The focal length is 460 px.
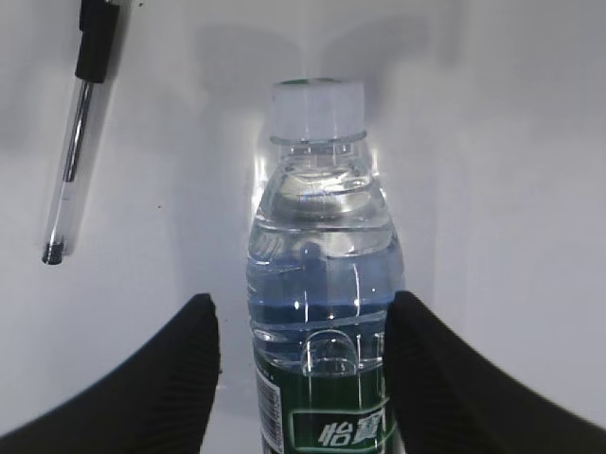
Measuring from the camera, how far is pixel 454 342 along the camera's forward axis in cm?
9.1

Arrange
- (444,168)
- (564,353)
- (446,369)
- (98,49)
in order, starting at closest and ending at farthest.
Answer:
(446,369) < (98,49) < (444,168) < (564,353)

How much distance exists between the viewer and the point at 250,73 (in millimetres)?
187

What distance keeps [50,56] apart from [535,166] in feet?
0.668

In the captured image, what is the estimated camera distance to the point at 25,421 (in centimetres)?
24.9

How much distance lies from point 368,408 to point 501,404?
0.110 metres

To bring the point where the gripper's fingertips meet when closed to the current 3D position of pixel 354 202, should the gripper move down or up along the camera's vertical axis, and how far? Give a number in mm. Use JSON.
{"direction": "up", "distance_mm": 28}

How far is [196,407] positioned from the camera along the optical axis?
0.097 meters

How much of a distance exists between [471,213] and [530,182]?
28mm

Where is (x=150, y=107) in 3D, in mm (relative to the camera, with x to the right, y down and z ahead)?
(-64, -42, 192)

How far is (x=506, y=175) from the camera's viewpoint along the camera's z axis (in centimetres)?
20.1

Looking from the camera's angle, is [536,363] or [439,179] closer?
[439,179]

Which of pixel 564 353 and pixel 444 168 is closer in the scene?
pixel 444 168

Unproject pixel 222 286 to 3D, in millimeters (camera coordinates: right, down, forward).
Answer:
(-39, 36, 220)

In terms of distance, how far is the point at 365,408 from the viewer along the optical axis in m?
0.171

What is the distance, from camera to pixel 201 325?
0.100 metres

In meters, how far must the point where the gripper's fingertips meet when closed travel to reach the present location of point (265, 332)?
0.058

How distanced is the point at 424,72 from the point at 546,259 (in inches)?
4.06

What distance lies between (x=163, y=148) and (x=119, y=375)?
0.432ft

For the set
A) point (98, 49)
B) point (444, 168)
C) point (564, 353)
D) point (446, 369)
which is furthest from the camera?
point (564, 353)

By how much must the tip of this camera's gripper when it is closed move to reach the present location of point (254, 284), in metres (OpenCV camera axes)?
(-0.019, 0.004, 0.061)

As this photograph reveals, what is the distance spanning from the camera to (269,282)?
0.169 m

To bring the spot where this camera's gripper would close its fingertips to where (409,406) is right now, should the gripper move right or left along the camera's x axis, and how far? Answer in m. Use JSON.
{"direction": "right", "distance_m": 0.024}

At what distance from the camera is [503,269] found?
21.5 centimetres

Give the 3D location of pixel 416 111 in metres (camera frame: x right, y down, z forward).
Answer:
(0.046, -0.040, 0.192)

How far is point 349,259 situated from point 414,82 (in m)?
0.079

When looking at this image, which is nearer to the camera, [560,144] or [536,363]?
[560,144]
